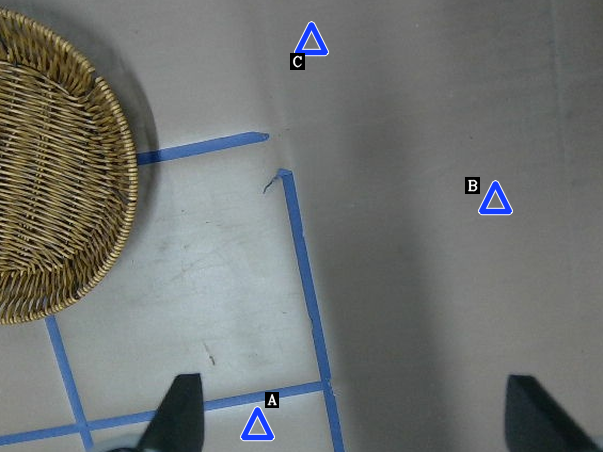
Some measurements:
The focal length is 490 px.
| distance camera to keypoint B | 42.7 centimetres |
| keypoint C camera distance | 40.2 centimetres |
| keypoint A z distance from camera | 46.7 centimetres |
